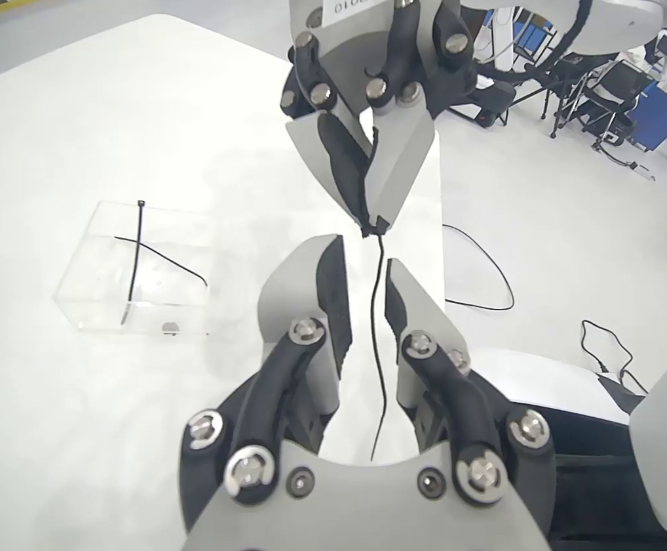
Prompt: How far away does the surface at (312, 395) sit from the point where this was shot?
Response: 8.5 centimeters

Prompt: i need the depth for the surface at (617, 84)
Response: 241.9 centimeters

Prompt: I'd like the distance from the camera to the surface at (437, 229).
Response: 42.8 centimeters

Prompt: If I'm looking through this camera, how far away is the surface at (666, 504)?
Response: 26.9 centimeters

Prompt: Tell me which of the surface at (227, 14) and the surface at (362, 389) is more distant from the lens.
Response: The surface at (227, 14)

Prompt: How far does the camera sit from the surface at (658, 115)?
Response: 269.4 centimeters

Prompt: Work out how far the surface at (227, 14) is from the surface at (666, 504).
Response: 309.8 centimeters

